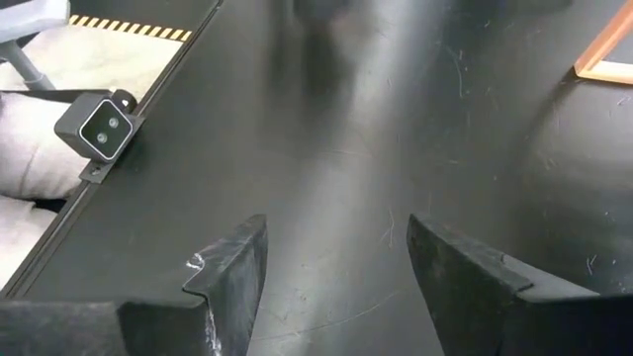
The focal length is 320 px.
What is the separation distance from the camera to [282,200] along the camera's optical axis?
0.283m

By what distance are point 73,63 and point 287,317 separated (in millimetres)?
1937

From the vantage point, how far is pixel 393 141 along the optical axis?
311mm

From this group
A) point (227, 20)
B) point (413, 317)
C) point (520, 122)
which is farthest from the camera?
point (227, 20)

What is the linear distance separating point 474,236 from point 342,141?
0.464 ft

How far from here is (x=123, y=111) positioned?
1.009ft

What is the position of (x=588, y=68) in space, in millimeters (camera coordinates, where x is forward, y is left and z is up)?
(340, -293, 114)

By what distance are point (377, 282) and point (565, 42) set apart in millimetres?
372

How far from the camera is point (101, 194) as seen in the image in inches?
11.42

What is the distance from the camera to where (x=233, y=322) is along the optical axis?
0.073 meters

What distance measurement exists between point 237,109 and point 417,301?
24.7 centimetres

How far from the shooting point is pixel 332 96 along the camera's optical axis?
1.126 ft

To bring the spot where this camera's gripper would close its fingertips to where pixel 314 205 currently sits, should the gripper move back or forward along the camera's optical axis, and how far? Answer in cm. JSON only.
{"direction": "forward", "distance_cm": 17.0}

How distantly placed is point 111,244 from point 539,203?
1.195ft

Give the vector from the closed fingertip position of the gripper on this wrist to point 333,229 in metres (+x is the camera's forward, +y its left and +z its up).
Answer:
(0.159, -0.006, -0.026)

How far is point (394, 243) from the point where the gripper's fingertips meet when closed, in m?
0.165

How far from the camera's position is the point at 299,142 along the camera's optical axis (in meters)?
0.313

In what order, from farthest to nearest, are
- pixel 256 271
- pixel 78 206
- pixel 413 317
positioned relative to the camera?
pixel 78 206 → pixel 413 317 → pixel 256 271

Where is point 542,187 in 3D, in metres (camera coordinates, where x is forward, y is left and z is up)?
(0.283, -0.202, -0.010)

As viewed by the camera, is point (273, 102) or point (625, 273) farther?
point (273, 102)

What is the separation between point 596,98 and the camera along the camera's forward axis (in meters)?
0.333

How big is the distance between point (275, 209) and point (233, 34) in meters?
0.249

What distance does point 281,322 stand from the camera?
0.764ft

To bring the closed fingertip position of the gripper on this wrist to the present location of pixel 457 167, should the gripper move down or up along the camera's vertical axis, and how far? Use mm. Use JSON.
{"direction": "up", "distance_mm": 26}

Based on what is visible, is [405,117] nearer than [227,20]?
Yes

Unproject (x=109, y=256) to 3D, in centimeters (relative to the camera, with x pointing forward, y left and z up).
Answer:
(26.1, 16.7, -6.6)
